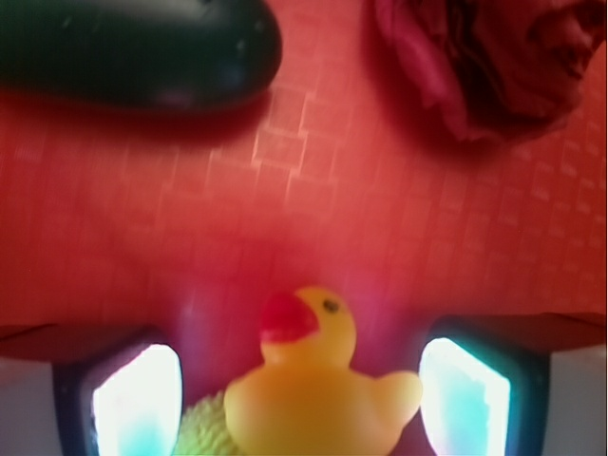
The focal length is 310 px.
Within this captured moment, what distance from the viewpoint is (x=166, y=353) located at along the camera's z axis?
6.4 centimetres

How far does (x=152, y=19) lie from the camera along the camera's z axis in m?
0.044

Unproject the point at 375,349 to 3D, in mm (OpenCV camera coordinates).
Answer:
(21, 28, 74)

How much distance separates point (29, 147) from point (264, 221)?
0.160 feet

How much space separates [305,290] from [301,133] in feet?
0.111

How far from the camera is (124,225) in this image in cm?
6.2

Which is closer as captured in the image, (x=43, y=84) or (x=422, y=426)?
(x=43, y=84)

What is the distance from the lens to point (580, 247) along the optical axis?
81 mm

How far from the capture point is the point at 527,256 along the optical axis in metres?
0.078

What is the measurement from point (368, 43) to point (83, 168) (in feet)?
0.212

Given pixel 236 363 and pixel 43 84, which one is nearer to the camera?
pixel 43 84

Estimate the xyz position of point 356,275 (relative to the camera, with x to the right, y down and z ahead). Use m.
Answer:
(0.015, 0.010, 0.071)

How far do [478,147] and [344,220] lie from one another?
1.49 inches

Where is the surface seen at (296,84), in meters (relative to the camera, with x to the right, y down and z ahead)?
(0.002, -0.031, 0.064)

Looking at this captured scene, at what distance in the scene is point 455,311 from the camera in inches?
2.97

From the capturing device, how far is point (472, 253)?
7.5 cm

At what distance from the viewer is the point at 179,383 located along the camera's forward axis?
0.068m

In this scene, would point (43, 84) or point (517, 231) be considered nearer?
point (43, 84)

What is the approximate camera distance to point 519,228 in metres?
0.076

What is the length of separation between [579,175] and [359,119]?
0.066 metres
